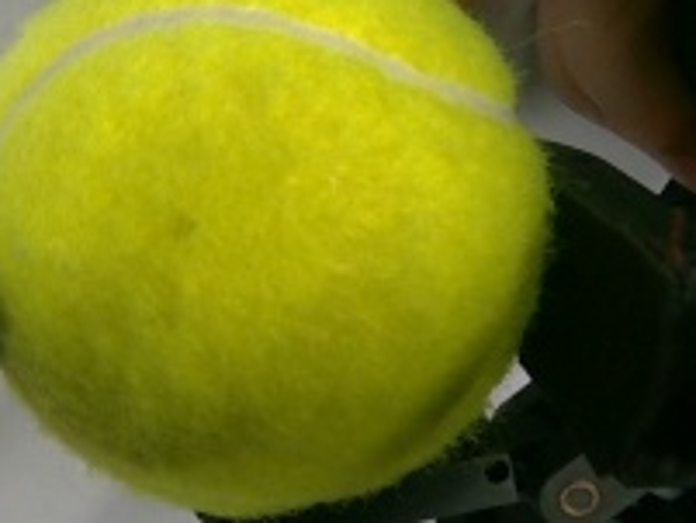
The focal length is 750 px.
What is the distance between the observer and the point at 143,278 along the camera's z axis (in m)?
0.068

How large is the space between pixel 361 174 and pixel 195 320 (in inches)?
0.79

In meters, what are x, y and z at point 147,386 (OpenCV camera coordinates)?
(-0.019, 0.012, 0.070)

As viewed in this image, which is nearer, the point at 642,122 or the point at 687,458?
the point at 687,458

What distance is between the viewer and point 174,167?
6.7cm

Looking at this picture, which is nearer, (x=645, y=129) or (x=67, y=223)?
(x=67, y=223)

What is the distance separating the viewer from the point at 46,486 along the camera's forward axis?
0.163 m

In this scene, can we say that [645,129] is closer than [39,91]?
No

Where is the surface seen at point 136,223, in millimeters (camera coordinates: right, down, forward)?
(-20, -4, 68)

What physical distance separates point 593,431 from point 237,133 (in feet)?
0.167

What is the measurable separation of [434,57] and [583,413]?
4.3cm

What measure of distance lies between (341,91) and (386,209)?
0.038 ft

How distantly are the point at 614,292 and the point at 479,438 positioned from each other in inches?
1.15

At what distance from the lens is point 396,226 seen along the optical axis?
0.228 feet

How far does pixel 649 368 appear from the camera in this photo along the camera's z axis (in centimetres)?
8.2

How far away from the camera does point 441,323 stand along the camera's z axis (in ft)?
0.241

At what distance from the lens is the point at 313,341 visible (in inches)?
2.73

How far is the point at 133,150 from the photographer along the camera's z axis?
67 mm

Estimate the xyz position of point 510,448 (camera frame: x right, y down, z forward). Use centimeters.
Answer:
(2.0, 2.4, 10.4)

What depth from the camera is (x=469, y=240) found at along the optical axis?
0.242ft

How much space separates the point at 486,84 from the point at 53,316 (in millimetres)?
49
